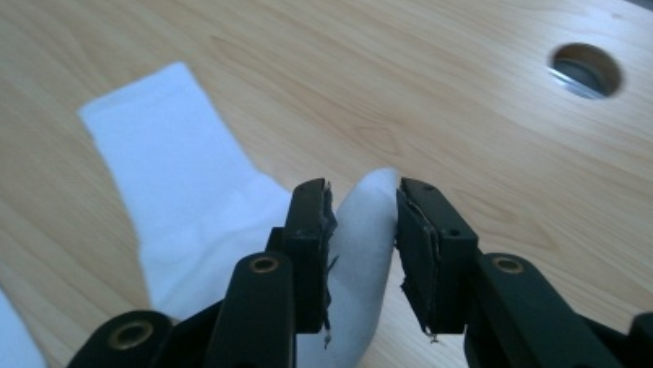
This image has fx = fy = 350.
Operator: the depth at the surface at (291, 185), in m?
Robot: Its depth is about 0.20 meters.
Operator: How far is the surface at (572, 70) from where the picture was taken, in m?
Robot: Roughly 0.24 meters.
Operator: How far away does the surface at (624, 31) sit from the point where this was shot, in m?
Robot: The depth is 0.25 meters.
Operator: Does the surface at (114, 268) appear closer to the camera than the surface at (580, 49) in this picture?
Robot: Yes.
Operator: How much distance separates the camera from the surface at (475, 133), in m?
Robot: It's about 0.22 meters away.
